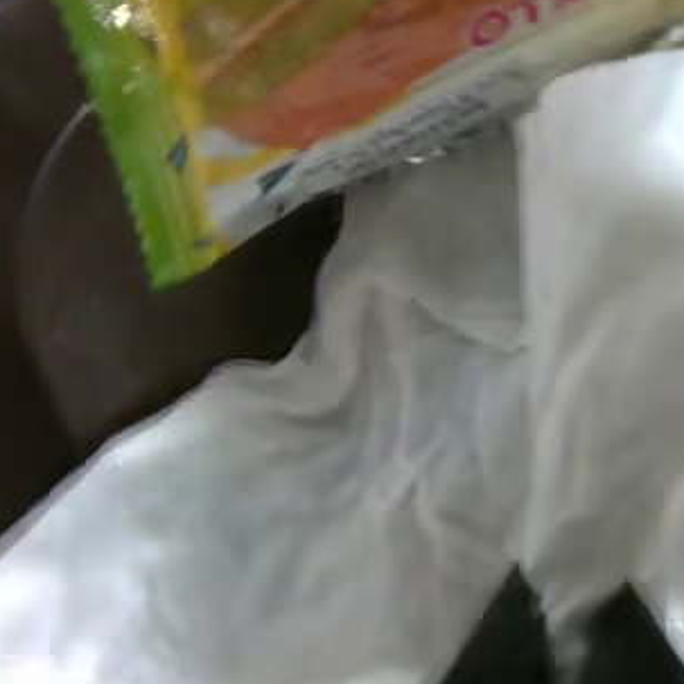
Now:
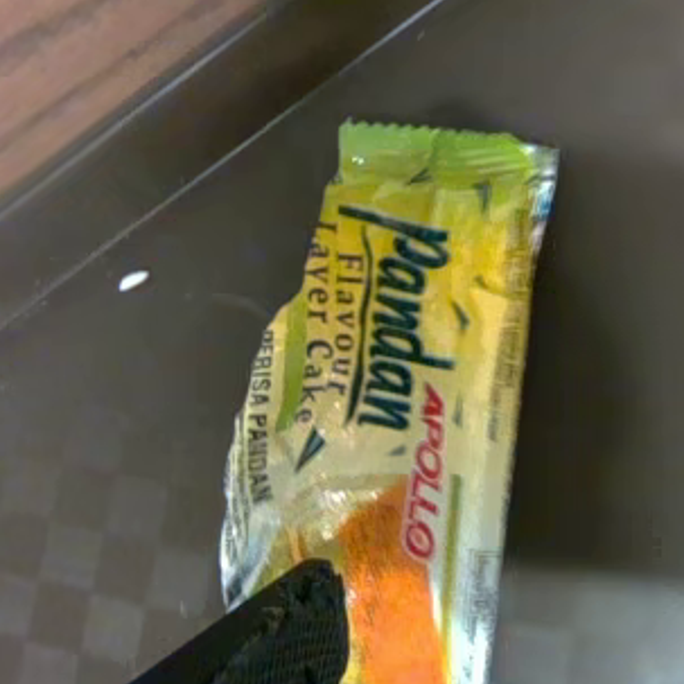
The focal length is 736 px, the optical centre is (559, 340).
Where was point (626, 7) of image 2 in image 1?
out of view
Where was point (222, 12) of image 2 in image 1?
out of view
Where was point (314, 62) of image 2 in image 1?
out of view
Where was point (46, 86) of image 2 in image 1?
out of view
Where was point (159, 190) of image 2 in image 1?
out of view
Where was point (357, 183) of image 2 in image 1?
out of view
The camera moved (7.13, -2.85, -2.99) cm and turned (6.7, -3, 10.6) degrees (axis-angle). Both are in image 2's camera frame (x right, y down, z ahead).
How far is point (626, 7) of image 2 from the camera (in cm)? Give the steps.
In image 1: out of view, so can't triangulate
Depth by eye ≈ 14.8 cm
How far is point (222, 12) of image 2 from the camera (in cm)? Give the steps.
In image 1: out of view, so can't triangulate
Depth by eye ≈ 16.1 cm
